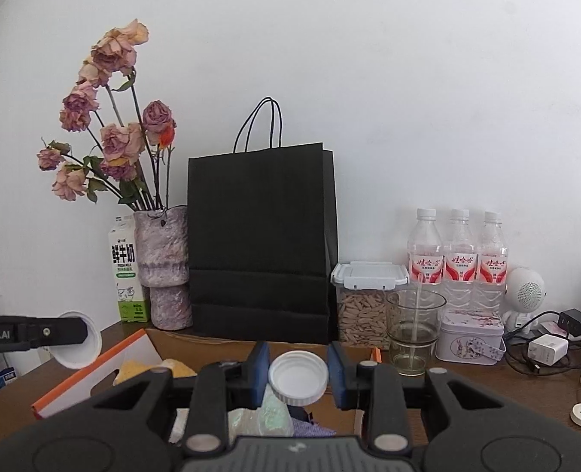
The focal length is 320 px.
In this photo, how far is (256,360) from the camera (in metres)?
0.104

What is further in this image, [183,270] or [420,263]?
[183,270]

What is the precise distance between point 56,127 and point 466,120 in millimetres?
1133

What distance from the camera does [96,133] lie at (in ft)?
2.440

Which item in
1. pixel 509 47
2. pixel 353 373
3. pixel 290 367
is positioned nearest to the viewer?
pixel 353 373

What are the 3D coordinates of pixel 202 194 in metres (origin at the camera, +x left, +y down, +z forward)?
(0.154, -0.075, 0.543)

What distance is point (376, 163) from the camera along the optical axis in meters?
0.555

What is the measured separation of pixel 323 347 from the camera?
36.4cm

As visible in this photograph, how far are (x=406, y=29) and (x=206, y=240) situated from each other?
55.8 centimetres

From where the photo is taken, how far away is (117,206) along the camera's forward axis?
2.421 feet

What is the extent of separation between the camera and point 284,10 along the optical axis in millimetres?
562

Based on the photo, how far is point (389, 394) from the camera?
0.071 m

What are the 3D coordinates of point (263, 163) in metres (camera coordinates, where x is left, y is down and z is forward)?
(0.043, -0.117, 0.505)

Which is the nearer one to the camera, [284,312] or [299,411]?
[299,411]

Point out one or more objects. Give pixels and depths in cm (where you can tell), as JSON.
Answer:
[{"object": "yellow plush toy", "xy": [131, 371]}, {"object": "glass cup", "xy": [414, 329]}, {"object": "pale green bag", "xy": [274, 412], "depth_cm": 22.1}]

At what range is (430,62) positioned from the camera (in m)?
0.500

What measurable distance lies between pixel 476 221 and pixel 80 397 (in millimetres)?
654

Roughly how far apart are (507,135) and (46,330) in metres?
0.676
